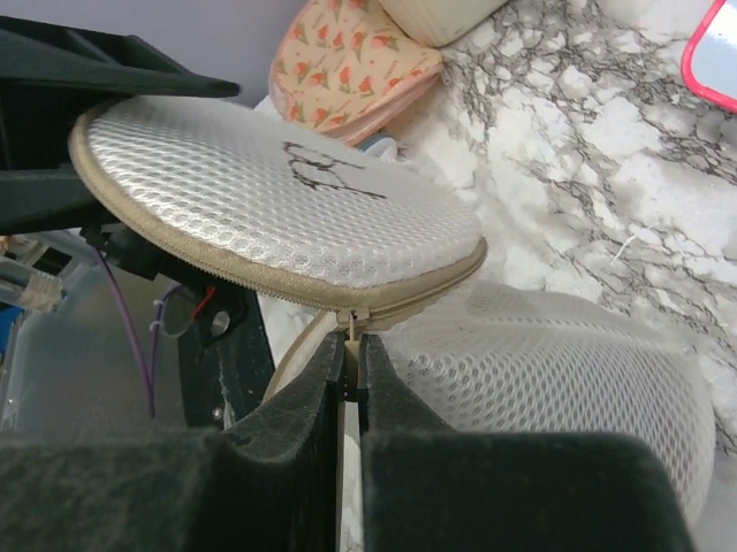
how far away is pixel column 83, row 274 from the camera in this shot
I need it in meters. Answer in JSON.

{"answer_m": 0.847}

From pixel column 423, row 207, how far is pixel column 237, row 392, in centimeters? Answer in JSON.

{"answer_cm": 37.1}

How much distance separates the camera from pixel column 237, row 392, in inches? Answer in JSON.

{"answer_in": 19.5}

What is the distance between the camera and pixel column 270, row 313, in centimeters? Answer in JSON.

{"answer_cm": 51.8}

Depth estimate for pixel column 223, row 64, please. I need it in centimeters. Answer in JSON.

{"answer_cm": 71.9}

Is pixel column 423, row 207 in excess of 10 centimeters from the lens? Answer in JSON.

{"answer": true}

